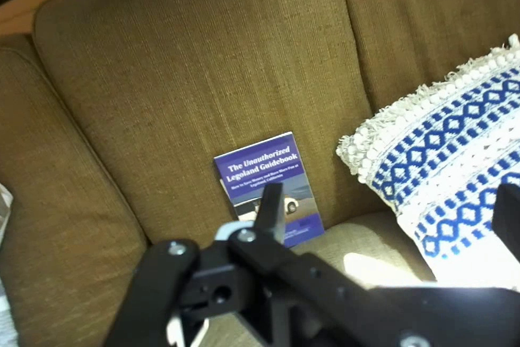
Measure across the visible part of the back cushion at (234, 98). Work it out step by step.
Real size ~ 52.4 cm
Edge pixels: (83, 130), (359, 73)
Size in pixels = sqrt((359 - 83)**2 + (130 - 73)**2) = 282 px
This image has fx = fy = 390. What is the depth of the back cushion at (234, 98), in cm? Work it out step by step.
Depth = focal length * real size / size in pixels = 390 * 52.4 / 282 = 72.5 cm
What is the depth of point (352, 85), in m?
0.767
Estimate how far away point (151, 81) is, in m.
0.684
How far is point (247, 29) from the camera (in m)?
0.689
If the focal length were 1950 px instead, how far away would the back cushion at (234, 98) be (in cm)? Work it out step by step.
Depth = focal length * real size / size in pixels = 1950 * 52.4 / 282 = 362.3 cm
